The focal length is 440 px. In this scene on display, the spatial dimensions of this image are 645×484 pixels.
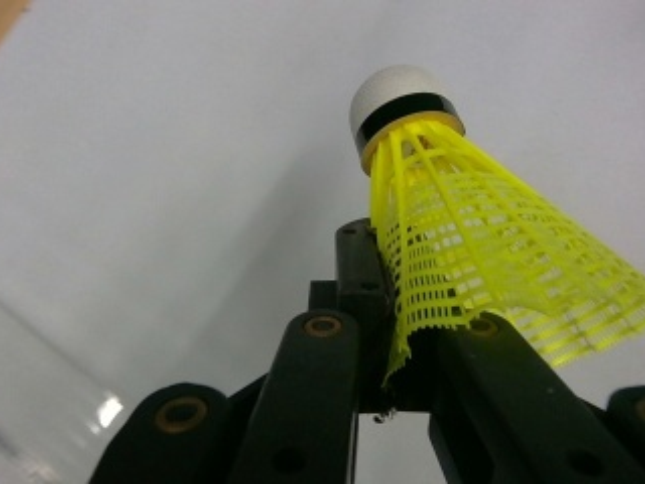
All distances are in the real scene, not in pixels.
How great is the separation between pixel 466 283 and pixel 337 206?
149mm

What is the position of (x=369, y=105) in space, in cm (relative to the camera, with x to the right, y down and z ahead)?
(1.1, -3.2, 10.1)

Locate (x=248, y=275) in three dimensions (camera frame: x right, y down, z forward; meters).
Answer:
(-0.038, 0.017, 0.226)

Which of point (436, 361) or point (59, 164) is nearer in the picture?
point (436, 361)

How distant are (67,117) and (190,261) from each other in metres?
0.112

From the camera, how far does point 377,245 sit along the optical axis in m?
0.095

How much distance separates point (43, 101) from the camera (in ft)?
0.833

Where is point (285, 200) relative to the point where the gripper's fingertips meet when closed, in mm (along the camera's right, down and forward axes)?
(-32, -29, 115)

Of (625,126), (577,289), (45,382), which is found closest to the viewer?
(577,289)

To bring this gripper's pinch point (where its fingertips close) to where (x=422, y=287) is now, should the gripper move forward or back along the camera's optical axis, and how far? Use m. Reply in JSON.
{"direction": "back", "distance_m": 0.036}

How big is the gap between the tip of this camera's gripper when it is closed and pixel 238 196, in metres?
0.135

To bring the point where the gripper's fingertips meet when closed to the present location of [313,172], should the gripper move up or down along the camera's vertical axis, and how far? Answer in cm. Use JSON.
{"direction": "up", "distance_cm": 4.4}

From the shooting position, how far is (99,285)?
0.237 meters

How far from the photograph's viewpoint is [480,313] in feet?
0.255

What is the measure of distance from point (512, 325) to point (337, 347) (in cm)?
3.1

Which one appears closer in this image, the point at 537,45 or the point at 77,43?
the point at 537,45

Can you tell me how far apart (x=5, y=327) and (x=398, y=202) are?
250mm

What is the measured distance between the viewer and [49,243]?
0.244 meters

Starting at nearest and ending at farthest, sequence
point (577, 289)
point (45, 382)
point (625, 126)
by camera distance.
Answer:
point (577, 289)
point (625, 126)
point (45, 382)

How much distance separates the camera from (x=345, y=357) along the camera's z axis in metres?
0.066

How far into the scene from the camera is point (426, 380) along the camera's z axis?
79mm

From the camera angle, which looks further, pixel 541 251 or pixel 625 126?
pixel 625 126

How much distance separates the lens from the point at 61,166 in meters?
0.248

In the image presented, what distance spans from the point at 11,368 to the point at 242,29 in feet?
0.732

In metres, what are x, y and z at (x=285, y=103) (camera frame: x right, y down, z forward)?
(-0.020, -0.073, 0.233)

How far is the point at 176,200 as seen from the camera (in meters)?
0.236
